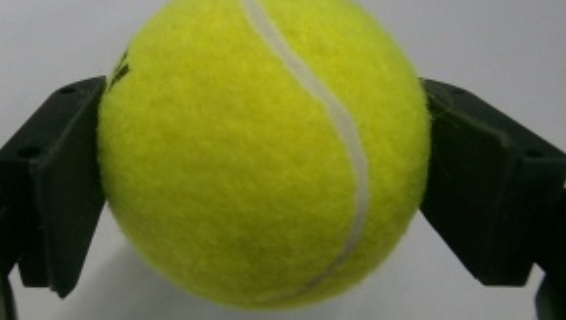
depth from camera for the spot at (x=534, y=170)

8.1cm or so.

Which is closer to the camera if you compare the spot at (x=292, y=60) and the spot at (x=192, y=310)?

The spot at (x=292, y=60) is the nearer one.

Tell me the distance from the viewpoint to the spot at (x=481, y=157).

The camera is 8.9cm from the spot at (x=481, y=157).

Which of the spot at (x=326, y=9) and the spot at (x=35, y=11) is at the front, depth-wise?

Looks like the spot at (x=326, y=9).

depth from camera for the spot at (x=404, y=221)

Close to 8.8cm.

